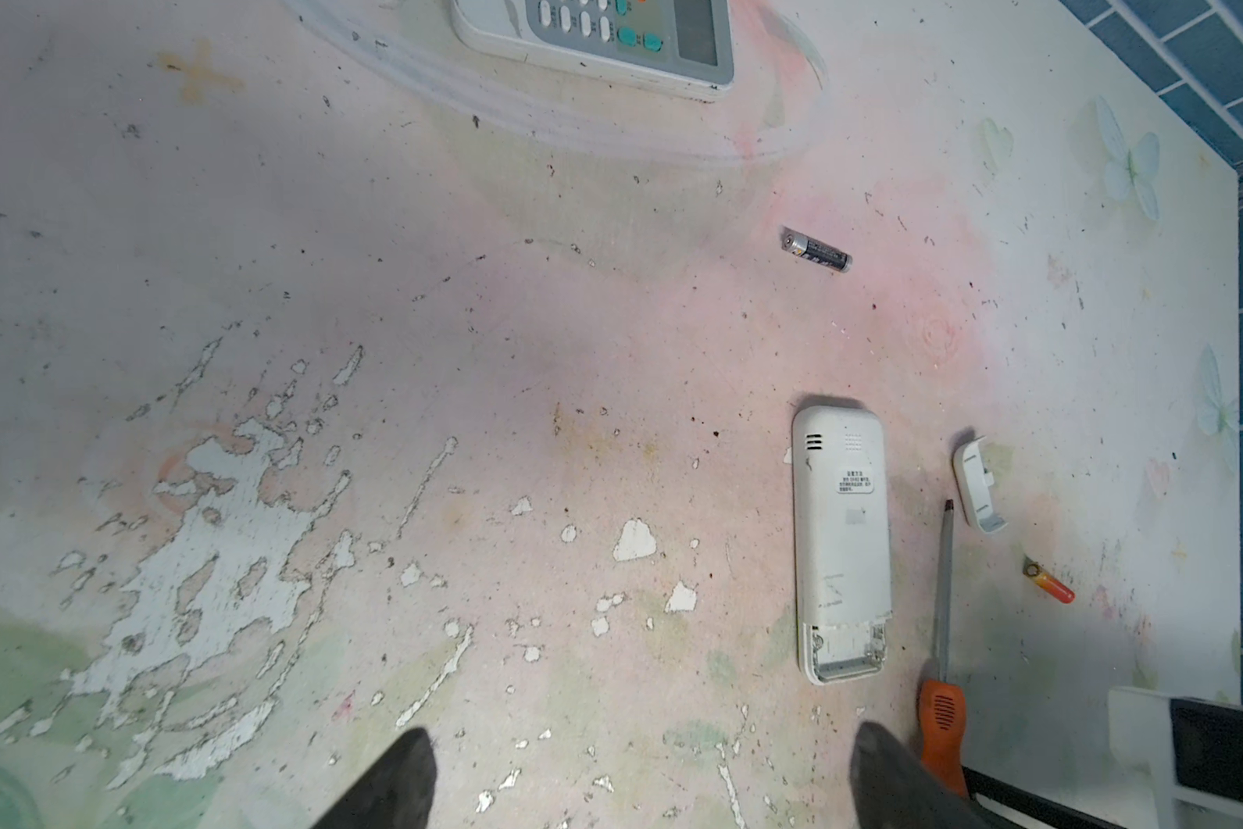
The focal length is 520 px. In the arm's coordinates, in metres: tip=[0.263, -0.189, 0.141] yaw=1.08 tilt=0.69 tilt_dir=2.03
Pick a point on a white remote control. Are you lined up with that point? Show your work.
White remote control: at (843, 533)
Going straight down, the gripper lands at: (489, 606)
Error right in the image ≈ 0.174 m
Error up in the image ≈ 0.022 m
Image right, in the arm's axes = (cos(yaw), sin(yaw)) = (cos(1.08), sin(1.08)) = (0.471, 0.882)
Image up, in the arm's axes = (-sin(yaw), cos(yaw)) = (-0.882, 0.471)
Move = error right × image right + error up × image up = 0.174 × (0.471, 0.882) + 0.022 × (-0.882, 0.471) = (0.063, 0.164) m
New position = tip + move = (0.263, -0.189) + (0.063, 0.164) = (0.326, -0.025) m
Distance to move = √(0.063² + 0.164²) = 0.176 m
Lined up (within 0.02 m)? 0.176 ≥ 0.02, so no
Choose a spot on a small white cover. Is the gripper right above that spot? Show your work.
Small white cover: at (977, 484)
Going straight down, the gripper lands at: (489, 606)
Error right in the image ≈ 0.306 m
Error up in the image ≈ 0.047 m
Image right, in the arm's axes = (cos(yaw), sin(yaw)) = (cos(1.08), sin(1.08)) = (0.471, 0.882)
Image up, in the arm's axes = (-sin(yaw), cos(yaw)) = (-0.882, 0.471)
Move = error right × image right + error up × image up = 0.306 × (0.471, 0.882) + 0.047 × (-0.882, 0.471) = (0.103, 0.292) m
New position = tip + move = (0.263, -0.189) + (0.103, 0.292) = (0.366, 0.103) m
Distance to move = √(0.103² + 0.292²) = 0.310 m
Lined up (within 0.02 m)? 0.310 ≥ 0.02, so no
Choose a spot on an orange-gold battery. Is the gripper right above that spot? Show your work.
Orange-gold battery: at (1050, 582)
Going straight down, the gripper lands at: (489, 606)
Error right in the image ≈ 0.370 m
Error up in the image ≈ -0.014 m, ignoring height (the point only appears above the landing spot because of the viewpoint)
Image right, in the arm's axes = (cos(yaw), sin(yaw)) = (cos(1.08), sin(1.08)) = (0.471, 0.882)
Image up, in the arm's axes = (-sin(yaw), cos(yaw)) = (-0.882, 0.471)
Move = error right × image right + error up × image up = 0.370 × (0.471, 0.882) + (-0.014) × (-0.882, 0.471) = (0.187, 0.320) m
New position = tip + move = (0.263, -0.189) + (0.187, 0.320) = (0.450, 0.131) m
Distance to move = √(0.187² + 0.320²) = 0.371 m
Lined up (within 0.02 m)? 0.371 ≥ 0.02, so no
